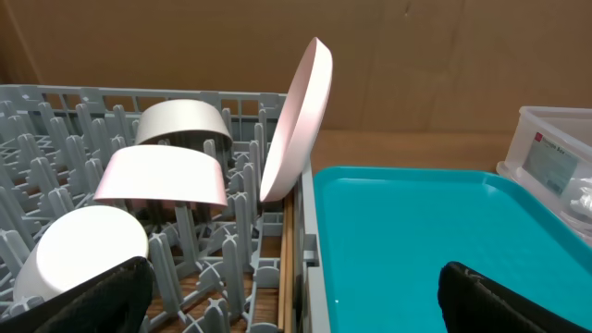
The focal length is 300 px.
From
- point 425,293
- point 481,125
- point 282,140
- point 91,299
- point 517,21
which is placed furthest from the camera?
point 481,125

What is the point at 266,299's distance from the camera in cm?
27.0

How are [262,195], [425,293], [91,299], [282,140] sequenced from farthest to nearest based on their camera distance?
[282,140] → [262,195] → [425,293] → [91,299]

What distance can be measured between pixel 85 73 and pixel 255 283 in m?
0.56

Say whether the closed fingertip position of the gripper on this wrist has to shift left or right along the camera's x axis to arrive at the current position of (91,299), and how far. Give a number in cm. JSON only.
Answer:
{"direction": "left", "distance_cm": 4.6}

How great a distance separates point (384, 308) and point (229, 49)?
478 millimetres

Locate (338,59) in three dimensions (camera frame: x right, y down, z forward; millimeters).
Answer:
(76, -199, 552)

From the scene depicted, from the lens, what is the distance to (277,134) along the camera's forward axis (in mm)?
405

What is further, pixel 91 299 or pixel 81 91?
pixel 81 91

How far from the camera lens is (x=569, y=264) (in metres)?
0.32

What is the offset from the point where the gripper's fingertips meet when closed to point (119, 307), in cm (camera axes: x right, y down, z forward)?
(-4.6, 0.3, -1.6)

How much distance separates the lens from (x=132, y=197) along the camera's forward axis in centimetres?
22.7

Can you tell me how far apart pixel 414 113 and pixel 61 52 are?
68.9 cm

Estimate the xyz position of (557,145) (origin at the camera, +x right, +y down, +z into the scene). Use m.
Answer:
(0.335, -0.028, 0.382)

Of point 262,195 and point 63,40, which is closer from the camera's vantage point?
point 262,195

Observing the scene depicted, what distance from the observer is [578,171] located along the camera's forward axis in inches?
14.04

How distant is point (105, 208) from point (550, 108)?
1.948 feet

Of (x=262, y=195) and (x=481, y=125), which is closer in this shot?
(x=262, y=195)

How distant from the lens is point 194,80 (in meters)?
0.57

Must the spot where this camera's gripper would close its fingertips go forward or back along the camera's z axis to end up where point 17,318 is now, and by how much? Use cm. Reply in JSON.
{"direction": "back", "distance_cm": 3.7}

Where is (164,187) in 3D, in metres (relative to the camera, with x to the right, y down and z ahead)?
(-0.104, 0.015, 0.235)

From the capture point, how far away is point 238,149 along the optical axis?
0.50 meters

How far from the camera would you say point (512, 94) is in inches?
23.71

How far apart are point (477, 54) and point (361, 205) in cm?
39.8

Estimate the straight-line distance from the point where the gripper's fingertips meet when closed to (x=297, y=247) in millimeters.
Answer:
159

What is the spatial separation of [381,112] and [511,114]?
0.922 feet

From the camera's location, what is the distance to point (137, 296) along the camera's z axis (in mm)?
87
